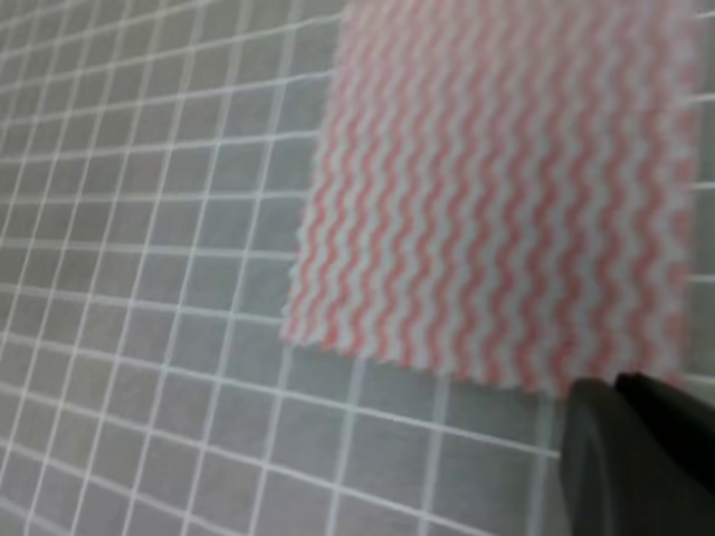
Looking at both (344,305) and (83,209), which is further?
(83,209)

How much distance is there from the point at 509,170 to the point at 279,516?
205 mm

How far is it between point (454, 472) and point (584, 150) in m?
0.154

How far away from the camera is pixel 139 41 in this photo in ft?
1.734

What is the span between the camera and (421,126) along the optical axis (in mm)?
357

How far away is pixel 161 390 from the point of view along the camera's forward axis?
0.417 metres

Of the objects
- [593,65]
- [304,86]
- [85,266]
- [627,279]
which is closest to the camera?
[627,279]

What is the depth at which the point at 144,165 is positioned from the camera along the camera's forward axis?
0.483 m

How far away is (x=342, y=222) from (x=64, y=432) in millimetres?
247

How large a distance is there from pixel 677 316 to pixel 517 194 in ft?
0.290

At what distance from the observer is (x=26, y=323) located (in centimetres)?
51.7

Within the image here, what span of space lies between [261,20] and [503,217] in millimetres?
239

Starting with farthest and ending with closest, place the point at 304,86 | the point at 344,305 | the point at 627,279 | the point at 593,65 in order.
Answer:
the point at 304,86
the point at 344,305
the point at 593,65
the point at 627,279

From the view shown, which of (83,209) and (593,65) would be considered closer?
(593,65)

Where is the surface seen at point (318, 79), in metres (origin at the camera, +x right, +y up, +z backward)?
(-0.016, 0.125, -0.409)

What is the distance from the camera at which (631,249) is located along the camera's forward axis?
28.0 cm

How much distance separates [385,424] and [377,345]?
39mm

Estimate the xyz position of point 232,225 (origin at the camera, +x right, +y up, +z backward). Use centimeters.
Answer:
(-6.9, 3.8, -41.9)

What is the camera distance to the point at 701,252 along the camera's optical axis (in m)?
0.266

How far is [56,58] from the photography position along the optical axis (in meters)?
0.590

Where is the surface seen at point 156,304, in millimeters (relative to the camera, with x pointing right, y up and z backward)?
(-121, -11, -439)

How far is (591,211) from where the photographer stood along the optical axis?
0.962 feet
